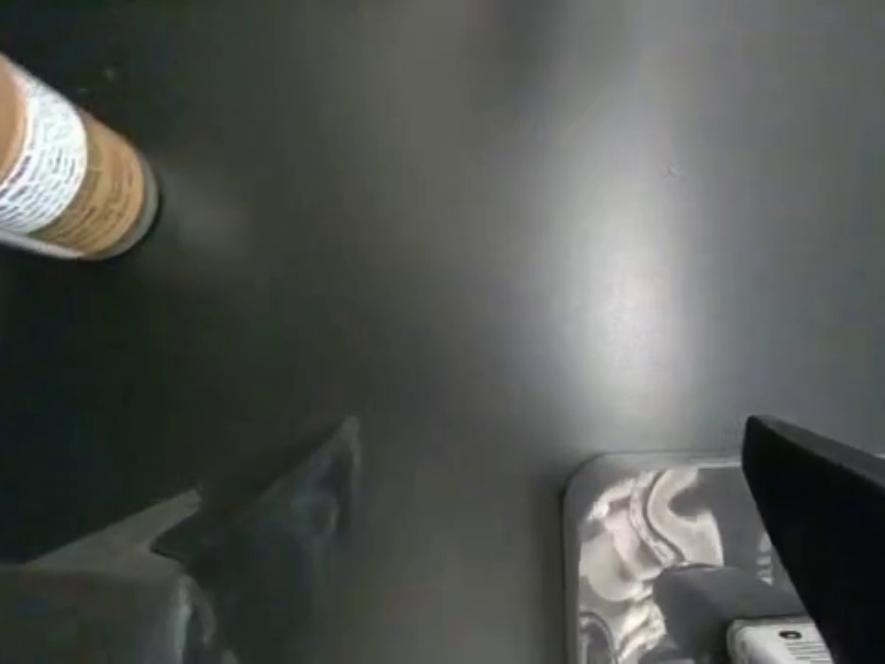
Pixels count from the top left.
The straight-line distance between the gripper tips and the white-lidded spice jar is 7.5 inches.
